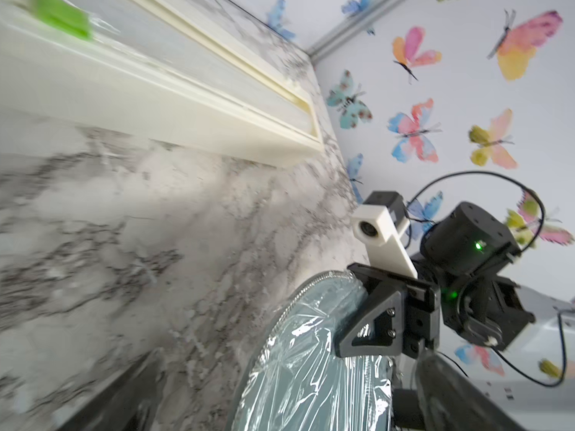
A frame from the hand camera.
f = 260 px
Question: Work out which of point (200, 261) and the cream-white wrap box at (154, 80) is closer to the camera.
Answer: cream-white wrap box at (154, 80)

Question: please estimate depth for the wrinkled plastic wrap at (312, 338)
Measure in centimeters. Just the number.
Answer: 17.4

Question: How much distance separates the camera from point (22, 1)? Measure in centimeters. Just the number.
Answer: 11.7

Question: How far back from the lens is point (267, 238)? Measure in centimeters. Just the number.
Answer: 35.1

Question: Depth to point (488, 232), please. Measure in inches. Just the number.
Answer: 9.8

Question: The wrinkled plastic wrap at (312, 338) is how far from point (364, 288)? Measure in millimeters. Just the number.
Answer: 75

